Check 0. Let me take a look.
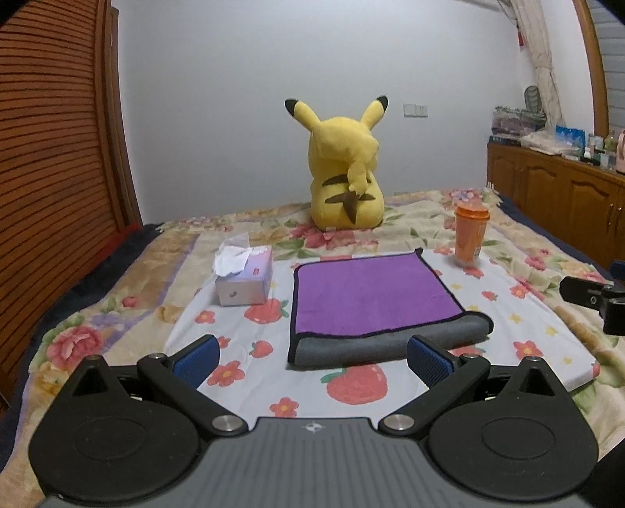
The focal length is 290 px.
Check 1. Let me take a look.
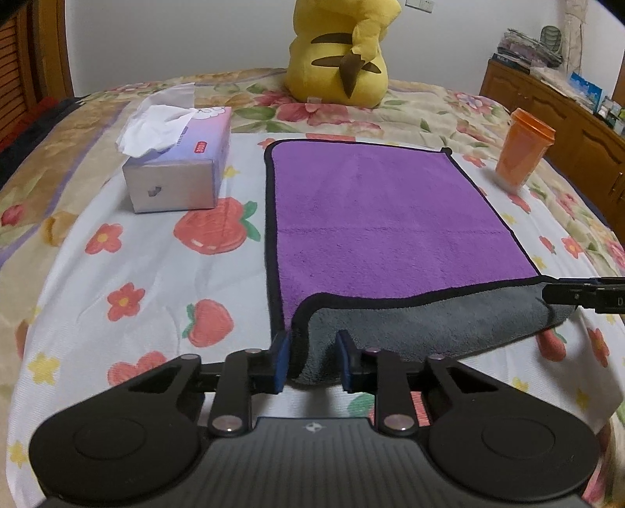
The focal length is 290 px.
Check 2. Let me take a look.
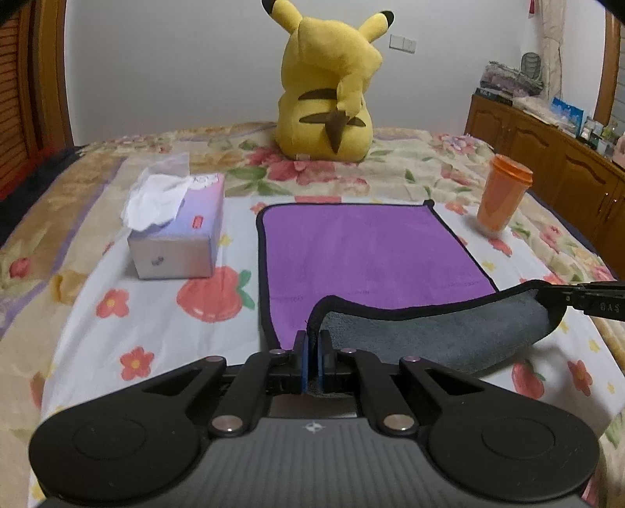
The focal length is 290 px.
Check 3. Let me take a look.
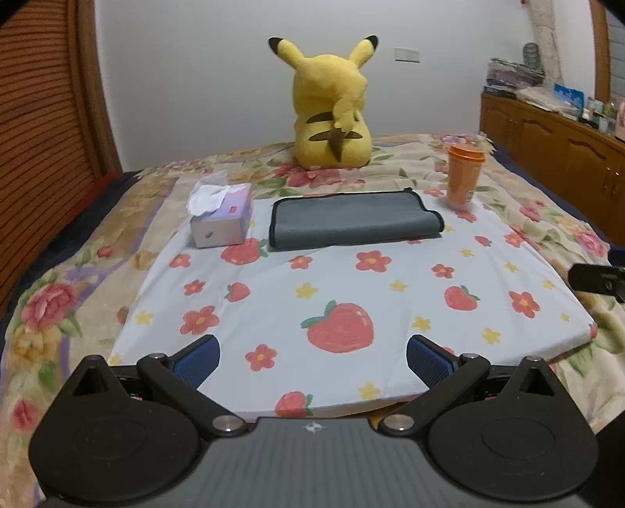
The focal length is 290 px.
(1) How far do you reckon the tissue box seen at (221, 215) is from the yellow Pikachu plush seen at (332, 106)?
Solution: Roughly 486 mm.
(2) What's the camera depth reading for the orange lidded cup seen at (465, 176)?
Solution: Roughly 507 mm.
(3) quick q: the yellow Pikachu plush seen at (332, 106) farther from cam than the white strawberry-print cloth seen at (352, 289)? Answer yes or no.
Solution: Yes.
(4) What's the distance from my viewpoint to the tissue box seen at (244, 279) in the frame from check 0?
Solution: Roughly 502 mm.
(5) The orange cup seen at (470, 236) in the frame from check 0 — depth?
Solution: Roughly 555 mm.
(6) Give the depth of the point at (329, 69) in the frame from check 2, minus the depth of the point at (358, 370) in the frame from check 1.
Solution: 405 mm.
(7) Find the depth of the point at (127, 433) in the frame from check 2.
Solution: Roughly 47 mm.
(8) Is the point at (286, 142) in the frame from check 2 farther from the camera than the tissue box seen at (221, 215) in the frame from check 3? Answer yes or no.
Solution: Yes.
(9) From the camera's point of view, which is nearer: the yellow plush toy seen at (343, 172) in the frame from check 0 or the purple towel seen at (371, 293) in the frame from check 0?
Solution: The purple towel.
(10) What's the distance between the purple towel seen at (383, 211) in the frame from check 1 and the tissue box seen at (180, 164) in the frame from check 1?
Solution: Roughly 200 mm.
